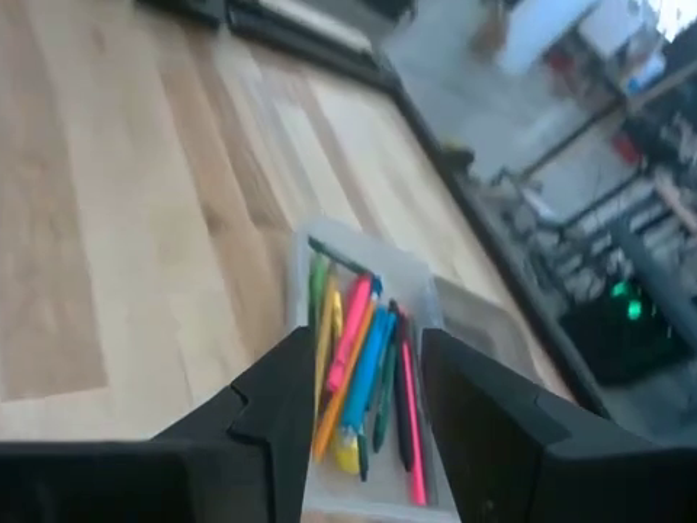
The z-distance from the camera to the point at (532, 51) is 413.5cm.
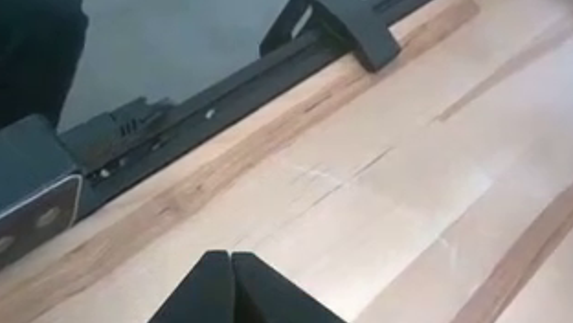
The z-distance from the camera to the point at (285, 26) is 35.4cm.
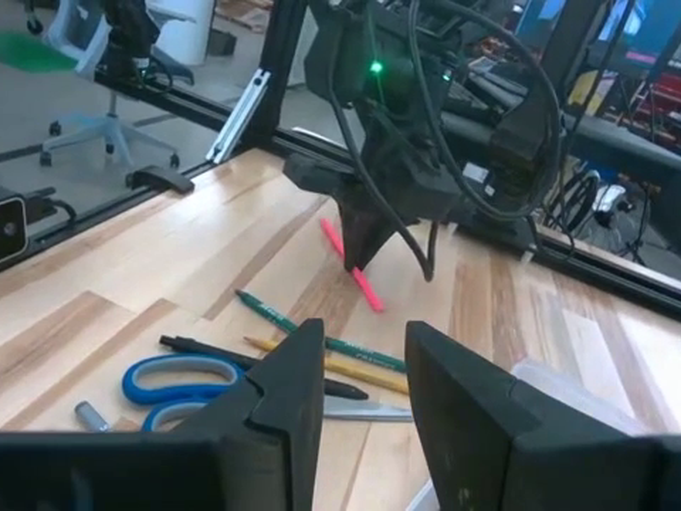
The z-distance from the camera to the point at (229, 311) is 35.4cm.
